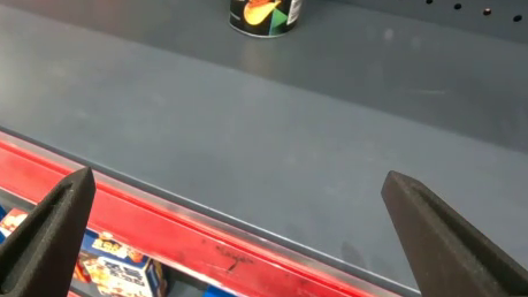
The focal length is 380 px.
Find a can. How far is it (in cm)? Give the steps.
Location: (266, 5)
Opposite edges: (230, 11), (299, 11)
Size in pixels = 299 - 230 = 69 px
Real size ≈ 6.9 cm
Distance = focal length · real size / size in pixels = 380 · 6.9 / 69 = 38.0 cm
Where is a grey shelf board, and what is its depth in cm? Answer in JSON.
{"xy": [260, 129], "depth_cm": 31.3}
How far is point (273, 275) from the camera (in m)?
0.237
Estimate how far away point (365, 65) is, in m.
0.364
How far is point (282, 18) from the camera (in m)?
0.368
